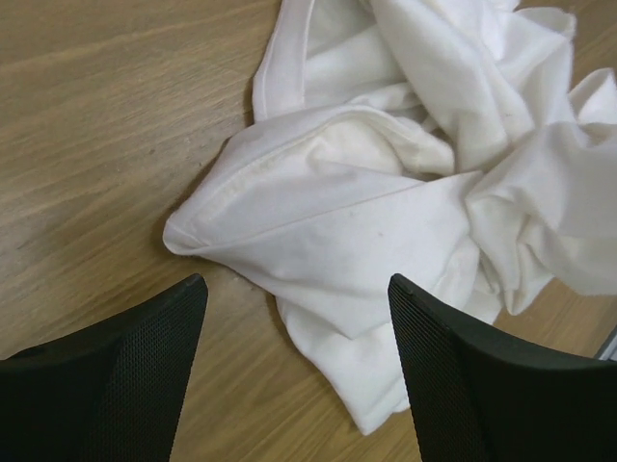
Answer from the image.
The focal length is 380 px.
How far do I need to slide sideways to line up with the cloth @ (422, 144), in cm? right: 7.2 cm
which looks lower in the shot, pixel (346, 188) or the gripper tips the gripper tips
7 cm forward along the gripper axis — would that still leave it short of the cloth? yes
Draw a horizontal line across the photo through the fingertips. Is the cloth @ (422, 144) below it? no
